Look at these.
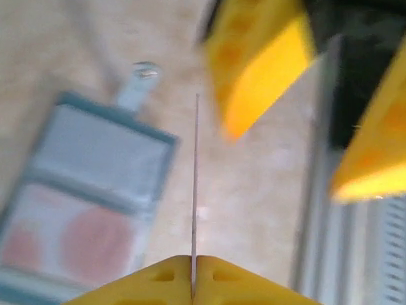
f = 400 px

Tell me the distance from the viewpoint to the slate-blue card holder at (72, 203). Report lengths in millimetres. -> 283
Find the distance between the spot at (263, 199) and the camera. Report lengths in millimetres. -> 372
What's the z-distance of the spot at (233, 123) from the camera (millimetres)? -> 147
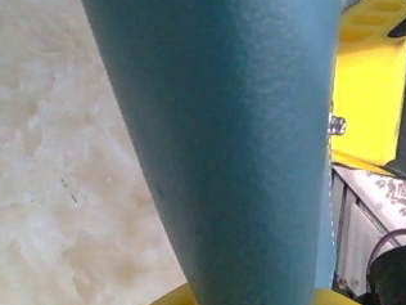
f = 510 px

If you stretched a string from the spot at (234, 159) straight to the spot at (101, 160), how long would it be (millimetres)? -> 382
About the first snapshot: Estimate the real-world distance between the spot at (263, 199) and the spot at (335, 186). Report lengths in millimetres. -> 256
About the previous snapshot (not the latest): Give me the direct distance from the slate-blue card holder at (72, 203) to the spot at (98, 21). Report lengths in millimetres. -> 169
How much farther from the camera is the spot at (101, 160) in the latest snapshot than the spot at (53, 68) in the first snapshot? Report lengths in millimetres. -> 103
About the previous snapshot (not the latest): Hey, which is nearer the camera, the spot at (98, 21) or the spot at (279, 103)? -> spot at (98, 21)
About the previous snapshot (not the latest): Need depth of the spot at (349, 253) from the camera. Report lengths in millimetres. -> 399
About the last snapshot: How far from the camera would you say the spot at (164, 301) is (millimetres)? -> 86
